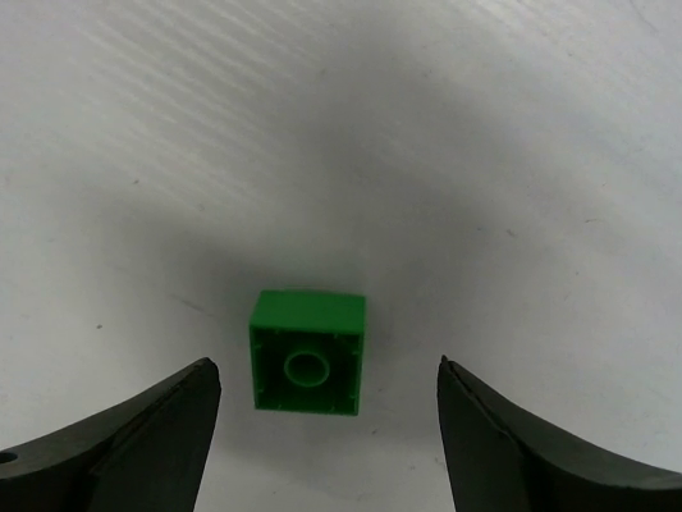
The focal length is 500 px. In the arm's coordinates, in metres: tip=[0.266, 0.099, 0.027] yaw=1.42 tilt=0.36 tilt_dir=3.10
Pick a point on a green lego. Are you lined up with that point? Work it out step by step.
Green lego: pixel (307, 352)
Going straight down, the gripper lands at: (327, 370)
Gap right in the picture ≈ -0.004 m
Gap up in the picture ≈ 0.009 m
Picture right, in the arm's axes = (cos(yaw), sin(yaw)) = (cos(1.42), sin(1.42)) = (0.150, 0.989)
Picture up, in the arm's axes = (-sin(yaw), cos(yaw)) = (-0.989, 0.150)
Move = gap right · picture right + gap up · picture up = -0.004 · (0.150, 0.989) + 0.009 · (-0.989, 0.150) = (-0.010, -0.003) m
Target = tip + move = (0.266, 0.099) + (-0.010, -0.003) = (0.256, 0.096) m
Length of the move = √((-0.010)² + (-0.003)²) = 0.010 m
Lined up (within 0.02 m)? 0.010 < 0.02, so yes
